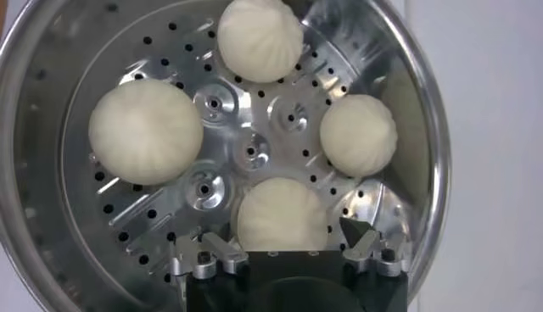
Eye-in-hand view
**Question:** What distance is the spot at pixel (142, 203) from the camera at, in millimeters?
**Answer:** 216 mm

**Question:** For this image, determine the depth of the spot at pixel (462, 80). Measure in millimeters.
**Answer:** 422 mm

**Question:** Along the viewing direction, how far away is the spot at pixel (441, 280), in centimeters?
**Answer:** 38.0 cm

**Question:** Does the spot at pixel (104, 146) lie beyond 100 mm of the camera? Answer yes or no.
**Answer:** yes

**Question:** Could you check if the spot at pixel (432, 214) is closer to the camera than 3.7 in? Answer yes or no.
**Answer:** no

